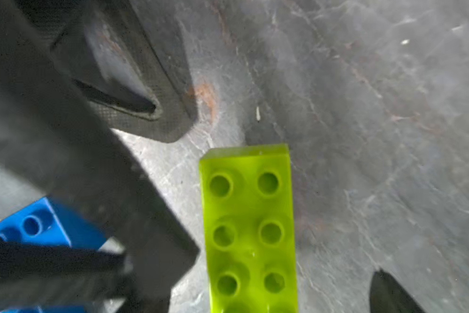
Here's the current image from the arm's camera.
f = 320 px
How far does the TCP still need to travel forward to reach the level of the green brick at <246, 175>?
Approx. 2.6 cm
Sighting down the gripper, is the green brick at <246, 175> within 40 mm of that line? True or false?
True
